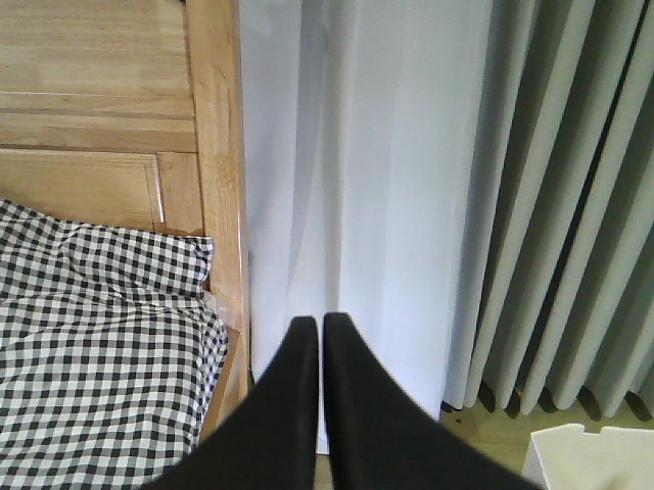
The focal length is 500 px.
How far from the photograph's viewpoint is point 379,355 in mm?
1029

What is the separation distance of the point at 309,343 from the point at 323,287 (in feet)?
2.872

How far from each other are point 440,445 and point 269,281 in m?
0.928

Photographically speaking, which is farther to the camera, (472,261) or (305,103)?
(472,261)

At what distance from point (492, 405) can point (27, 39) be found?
1.280 metres

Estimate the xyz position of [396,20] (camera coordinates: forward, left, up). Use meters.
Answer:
(0.804, -0.127, 0.320)

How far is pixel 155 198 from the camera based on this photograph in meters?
0.832

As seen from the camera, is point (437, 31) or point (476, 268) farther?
point (476, 268)

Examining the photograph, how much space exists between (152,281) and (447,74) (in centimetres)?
58.5

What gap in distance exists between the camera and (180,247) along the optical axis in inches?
33.09

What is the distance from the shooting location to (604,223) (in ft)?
3.602

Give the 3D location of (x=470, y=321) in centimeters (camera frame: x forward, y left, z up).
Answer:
(113.9, -34.4, -21.7)

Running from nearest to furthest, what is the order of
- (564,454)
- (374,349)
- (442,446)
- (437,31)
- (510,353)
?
(442,446)
(564,454)
(437,31)
(374,349)
(510,353)

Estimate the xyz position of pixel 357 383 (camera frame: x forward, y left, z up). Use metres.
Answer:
(0.086, -0.007, -0.027)

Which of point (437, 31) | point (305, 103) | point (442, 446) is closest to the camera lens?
point (442, 446)

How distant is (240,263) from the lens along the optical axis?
879 mm

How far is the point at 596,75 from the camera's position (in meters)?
0.917

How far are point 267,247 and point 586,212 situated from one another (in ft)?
2.070

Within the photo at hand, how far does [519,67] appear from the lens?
890 millimetres

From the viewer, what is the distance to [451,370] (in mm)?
1212

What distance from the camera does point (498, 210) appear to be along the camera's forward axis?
41.30 inches

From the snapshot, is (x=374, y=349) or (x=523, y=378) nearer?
(x=374, y=349)

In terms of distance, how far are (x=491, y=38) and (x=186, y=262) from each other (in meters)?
0.640
